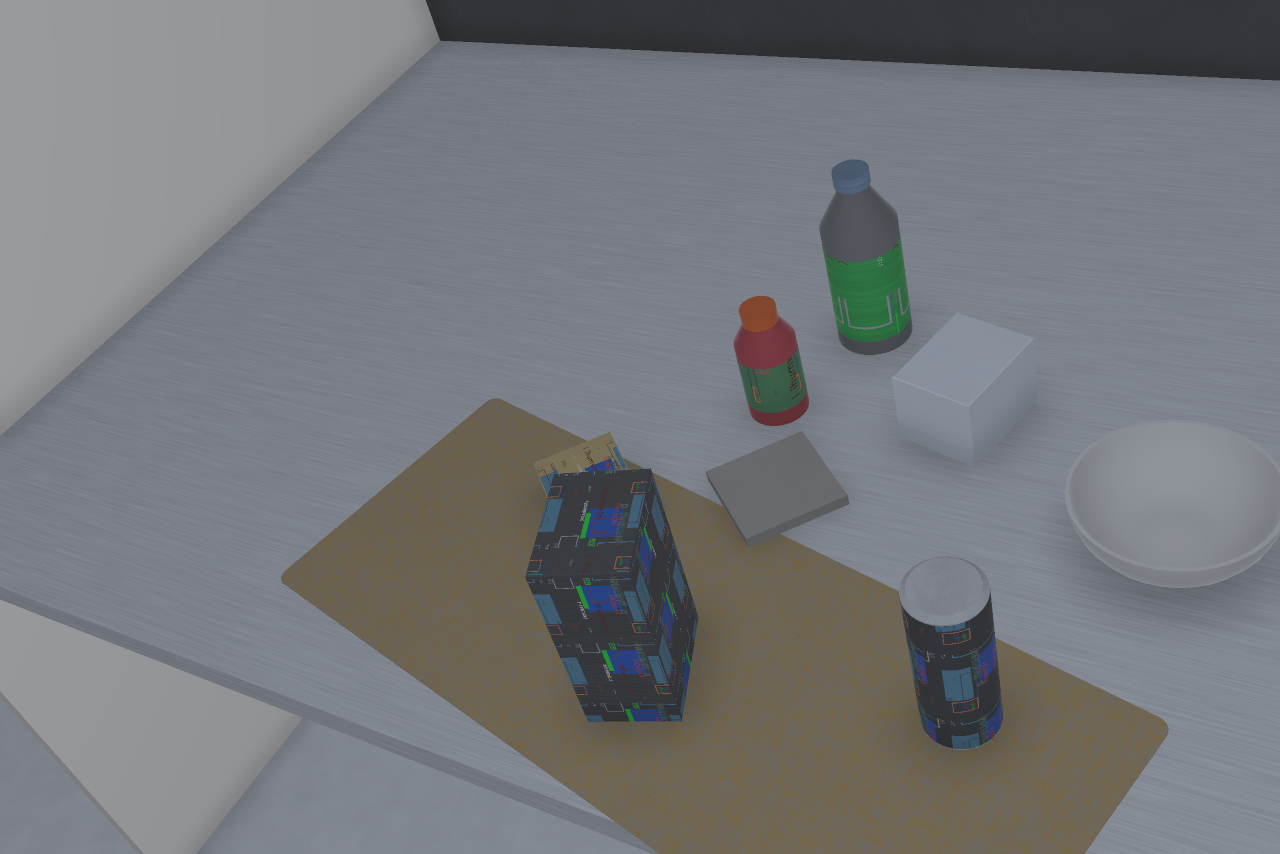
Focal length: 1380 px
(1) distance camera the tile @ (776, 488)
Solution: Close to 1.09 m.
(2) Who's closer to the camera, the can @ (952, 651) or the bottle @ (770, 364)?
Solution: The can sits closer.
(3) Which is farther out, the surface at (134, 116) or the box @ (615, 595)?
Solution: The surface at (134, 116), by depth.
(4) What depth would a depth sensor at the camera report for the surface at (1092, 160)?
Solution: 1.33 m, roughly.
